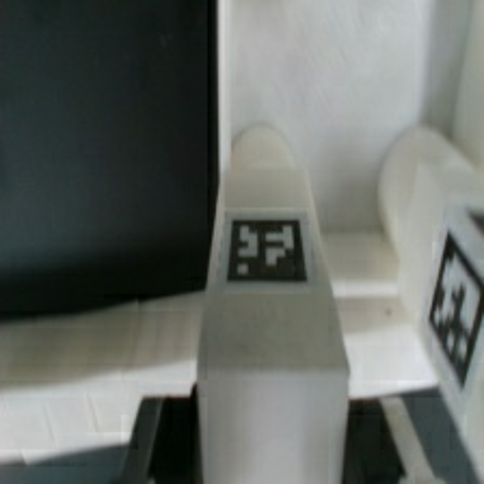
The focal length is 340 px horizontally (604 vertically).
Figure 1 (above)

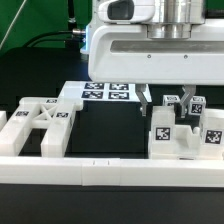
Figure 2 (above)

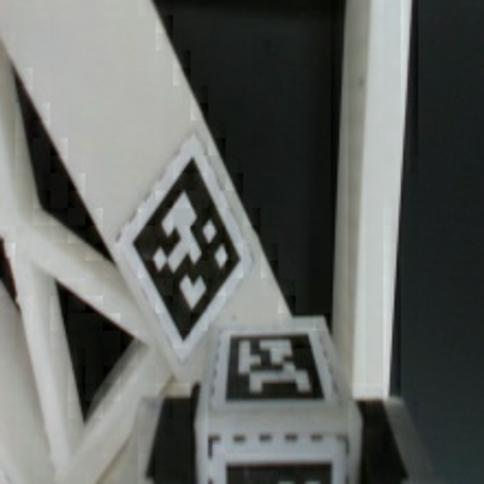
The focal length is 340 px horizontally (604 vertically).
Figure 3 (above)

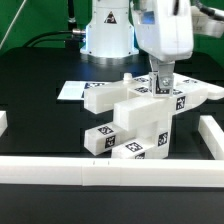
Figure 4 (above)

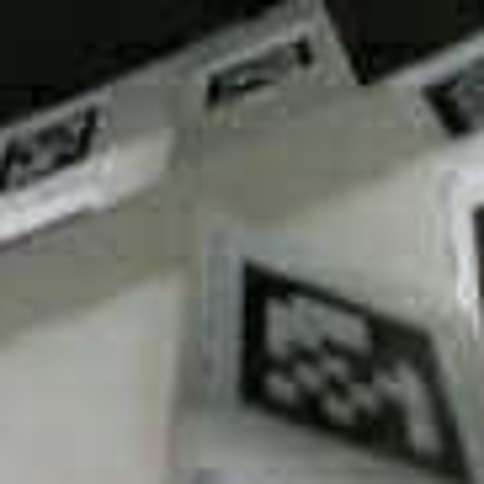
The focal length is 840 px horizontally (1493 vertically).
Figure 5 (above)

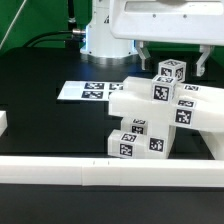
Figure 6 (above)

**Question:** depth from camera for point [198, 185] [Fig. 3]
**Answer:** About 9.0 centimetres.

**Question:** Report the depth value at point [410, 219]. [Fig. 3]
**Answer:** About 20.3 centimetres.

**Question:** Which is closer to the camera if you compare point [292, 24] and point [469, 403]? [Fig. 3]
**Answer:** Point [292, 24].

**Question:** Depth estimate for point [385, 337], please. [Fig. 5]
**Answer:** About 8.1 centimetres.

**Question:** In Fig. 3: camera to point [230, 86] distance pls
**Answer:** About 18.2 centimetres.

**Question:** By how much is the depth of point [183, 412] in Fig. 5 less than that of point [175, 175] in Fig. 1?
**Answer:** 9.0 centimetres.

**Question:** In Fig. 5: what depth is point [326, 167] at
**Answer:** About 10.2 centimetres.

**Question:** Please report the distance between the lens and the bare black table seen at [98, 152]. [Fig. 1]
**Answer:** About 14.7 centimetres.

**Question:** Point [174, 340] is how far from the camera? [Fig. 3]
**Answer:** About 9.4 centimetres.

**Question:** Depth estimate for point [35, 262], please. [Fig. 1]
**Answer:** About 15.9 centimetres.

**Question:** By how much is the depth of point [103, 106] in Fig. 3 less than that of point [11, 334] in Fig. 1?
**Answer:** 7.6 centimetres.

